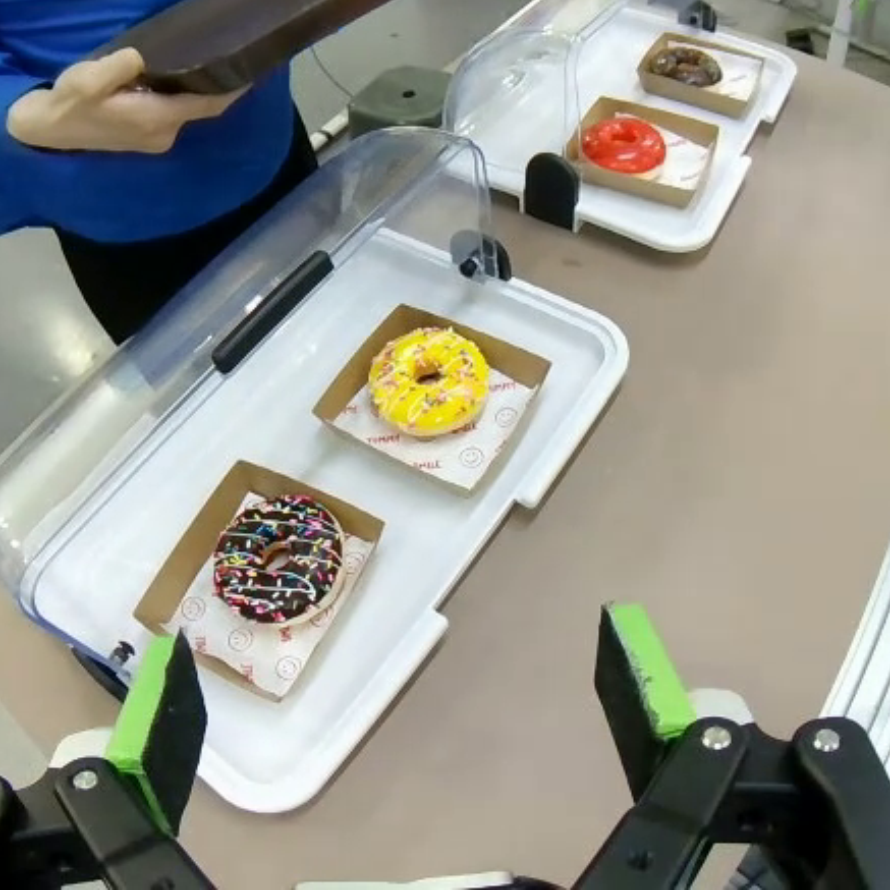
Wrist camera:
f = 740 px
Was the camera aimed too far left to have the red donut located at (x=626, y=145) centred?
yes
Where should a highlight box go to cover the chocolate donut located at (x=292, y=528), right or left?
left
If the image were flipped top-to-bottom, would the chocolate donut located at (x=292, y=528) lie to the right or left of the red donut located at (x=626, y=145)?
left
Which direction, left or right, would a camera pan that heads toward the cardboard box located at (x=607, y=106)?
right
